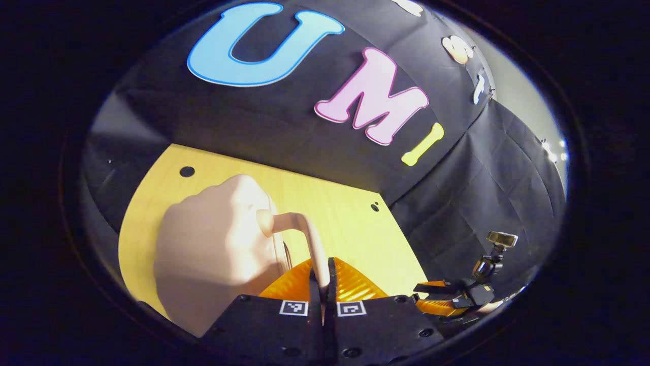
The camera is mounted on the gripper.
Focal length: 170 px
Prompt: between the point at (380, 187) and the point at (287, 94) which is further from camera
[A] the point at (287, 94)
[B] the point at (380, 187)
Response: B

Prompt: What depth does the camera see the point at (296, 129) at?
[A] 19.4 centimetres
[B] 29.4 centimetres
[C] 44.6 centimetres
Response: C

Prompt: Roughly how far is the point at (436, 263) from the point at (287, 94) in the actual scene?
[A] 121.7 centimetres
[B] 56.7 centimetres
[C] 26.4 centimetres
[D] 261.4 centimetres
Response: A

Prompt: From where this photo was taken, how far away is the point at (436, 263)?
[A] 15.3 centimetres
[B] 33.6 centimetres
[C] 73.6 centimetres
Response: C

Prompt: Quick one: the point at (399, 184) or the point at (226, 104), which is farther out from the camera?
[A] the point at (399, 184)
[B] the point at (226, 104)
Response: A

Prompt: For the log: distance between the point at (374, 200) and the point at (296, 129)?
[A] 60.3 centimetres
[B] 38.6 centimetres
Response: A

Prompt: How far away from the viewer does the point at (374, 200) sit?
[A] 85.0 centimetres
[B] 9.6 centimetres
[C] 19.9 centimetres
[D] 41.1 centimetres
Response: A

